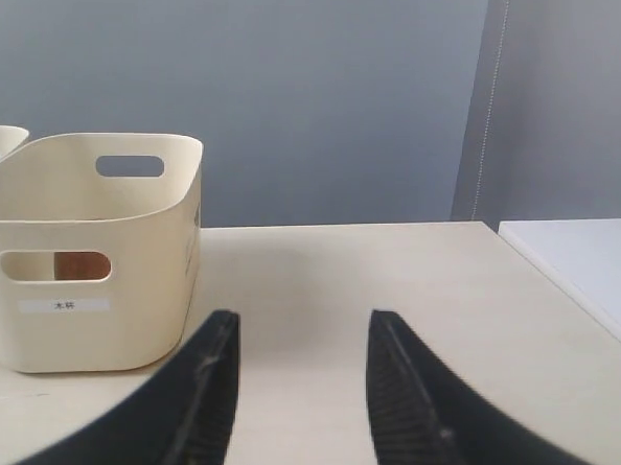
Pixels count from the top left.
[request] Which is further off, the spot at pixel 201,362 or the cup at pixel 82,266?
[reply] the cup at pixel 82,266
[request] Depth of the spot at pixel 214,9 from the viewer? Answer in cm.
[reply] 90.0 cm
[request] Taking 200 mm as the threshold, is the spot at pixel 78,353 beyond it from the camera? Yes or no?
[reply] yes
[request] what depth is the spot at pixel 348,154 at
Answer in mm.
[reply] 1055 mm
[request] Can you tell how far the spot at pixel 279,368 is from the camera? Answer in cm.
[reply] 45.3 cm
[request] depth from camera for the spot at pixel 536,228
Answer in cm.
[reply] 69.5 cm
